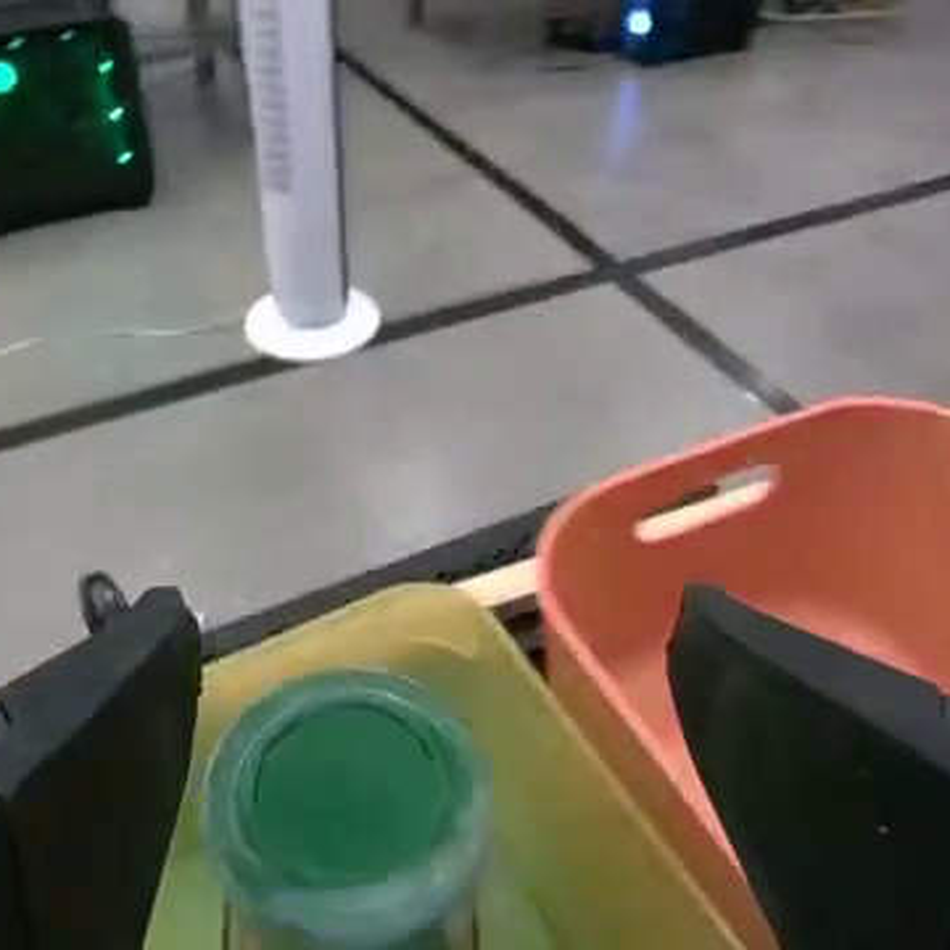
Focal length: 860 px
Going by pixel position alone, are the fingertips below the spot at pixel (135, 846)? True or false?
False.
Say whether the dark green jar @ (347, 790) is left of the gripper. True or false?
True.
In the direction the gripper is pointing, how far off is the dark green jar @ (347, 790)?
Roughly 1.1 centimeters.
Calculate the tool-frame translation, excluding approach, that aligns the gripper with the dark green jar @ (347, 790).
Left by 1.1 centimeters and down by 3.4 centimeters.
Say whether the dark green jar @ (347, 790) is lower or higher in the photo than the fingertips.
Lower.
